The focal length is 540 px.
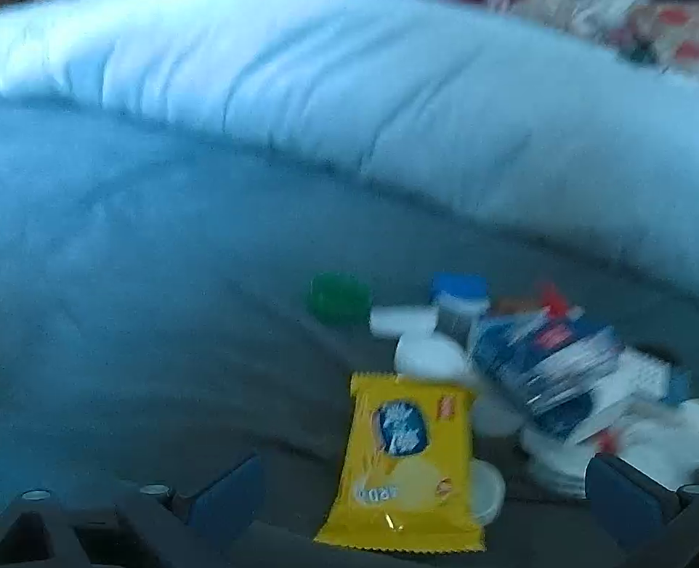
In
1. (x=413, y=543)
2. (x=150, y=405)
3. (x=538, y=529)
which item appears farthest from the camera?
(x=150, y=405)

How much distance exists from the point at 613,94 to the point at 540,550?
0.455 meters

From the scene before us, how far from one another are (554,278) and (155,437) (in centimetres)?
34.8

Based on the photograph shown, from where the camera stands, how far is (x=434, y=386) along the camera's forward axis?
0.246 meters

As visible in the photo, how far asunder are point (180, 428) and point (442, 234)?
0.314 meters

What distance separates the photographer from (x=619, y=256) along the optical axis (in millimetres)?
474

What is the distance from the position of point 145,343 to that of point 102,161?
0.304m

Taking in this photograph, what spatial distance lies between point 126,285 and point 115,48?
16.34 inches

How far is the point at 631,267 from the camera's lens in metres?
0.474

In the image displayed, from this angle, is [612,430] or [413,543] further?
[612,430]

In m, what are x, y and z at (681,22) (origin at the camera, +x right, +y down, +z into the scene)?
(0.806, -0.692, 1.083)

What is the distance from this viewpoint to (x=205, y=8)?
1.807 feet

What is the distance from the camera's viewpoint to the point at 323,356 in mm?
291

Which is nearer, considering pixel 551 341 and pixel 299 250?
pixel 551 341

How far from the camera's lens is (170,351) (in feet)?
0.895

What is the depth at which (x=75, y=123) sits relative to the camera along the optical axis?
599mm

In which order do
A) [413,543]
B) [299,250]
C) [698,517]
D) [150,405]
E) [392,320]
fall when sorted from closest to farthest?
[698,517], [413,543], [150,405], [392,320], [299,250]

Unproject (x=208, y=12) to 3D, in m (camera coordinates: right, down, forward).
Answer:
(-0.168, -0.306, 0.550)

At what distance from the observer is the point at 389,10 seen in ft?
1.781

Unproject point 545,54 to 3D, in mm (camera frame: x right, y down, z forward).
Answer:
(197, -246, 514)

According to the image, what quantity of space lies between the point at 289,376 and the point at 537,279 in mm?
251

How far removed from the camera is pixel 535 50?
20.38 inches

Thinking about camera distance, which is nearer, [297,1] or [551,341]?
[551,341]
